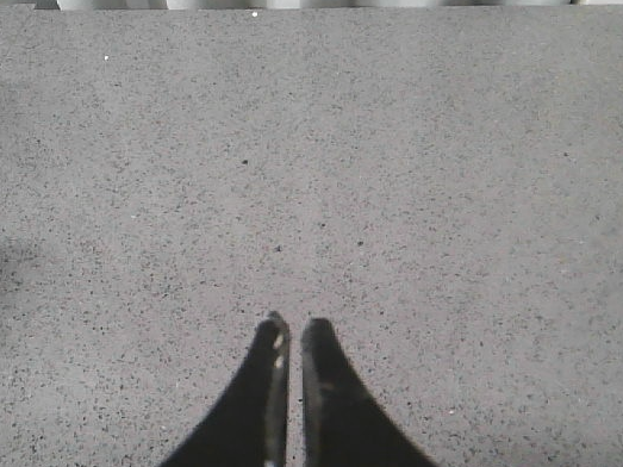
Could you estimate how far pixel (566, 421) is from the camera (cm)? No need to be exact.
roughly 35 cm
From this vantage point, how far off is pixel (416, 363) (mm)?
roughly 374 mm
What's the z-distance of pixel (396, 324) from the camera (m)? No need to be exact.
roughly 0.39 m
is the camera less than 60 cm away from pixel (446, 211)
yes
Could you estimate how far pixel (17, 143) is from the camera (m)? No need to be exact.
roughly 0.51 m
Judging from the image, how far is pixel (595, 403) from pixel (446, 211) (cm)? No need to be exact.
roughly 16 cm
